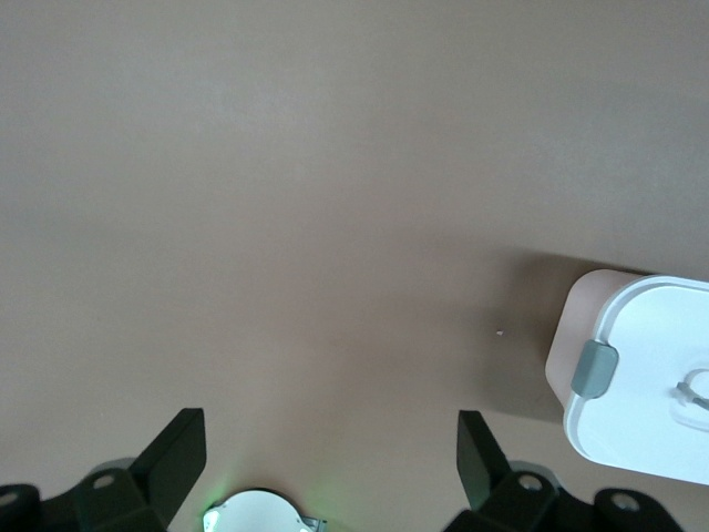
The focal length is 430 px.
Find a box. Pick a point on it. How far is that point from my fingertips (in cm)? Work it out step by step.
Where the fingertips would meet: at (331, 433), depth ~ 16.4 cm
Box: at (637, 382), depth ~ 47.9 cm
Forward = object depth - fingertip depth = 47.9 - 16.4 = 31.5 cm
Right of the fingertips ~ 32.5 cm
Down from the fingertips ~ 6.4 cm
Distance = sqrt(forward**2 + right**2 + down**2) = sqrt(31.5**2 + 32.5**2 + 6.4**2) = 45.7 cm
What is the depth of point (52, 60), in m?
0.566
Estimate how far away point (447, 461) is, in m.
0.694
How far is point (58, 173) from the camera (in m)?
0.601
